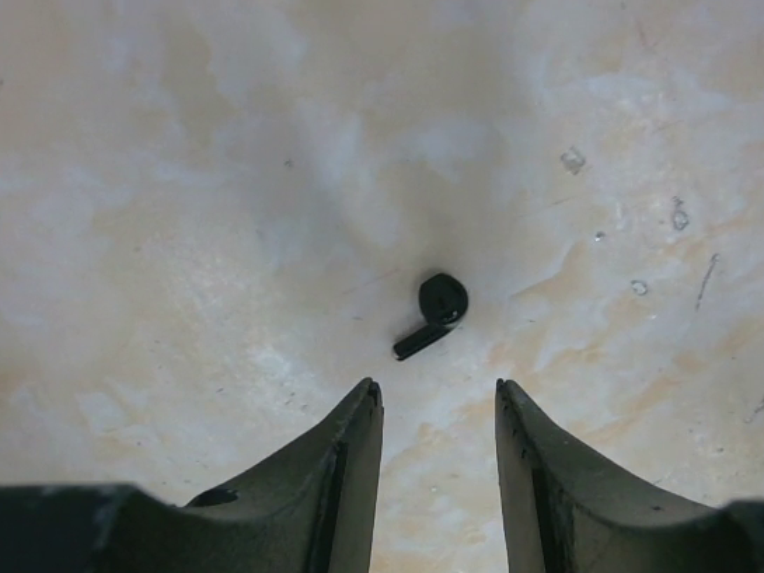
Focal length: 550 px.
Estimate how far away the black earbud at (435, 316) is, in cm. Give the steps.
Physical size ≈ 2.6 cm
Opposite edges: (420, 351), (452, 278)
Apparent size = √((452 − 420)² + (351 − 278)²) = 80 px
Distance from the camera = focal length × physical size / apparent size = 550 × 2.6 / 80 = 17.9 cm
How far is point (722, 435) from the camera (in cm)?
19.9
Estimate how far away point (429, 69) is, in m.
0.150
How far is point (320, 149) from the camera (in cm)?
15.7
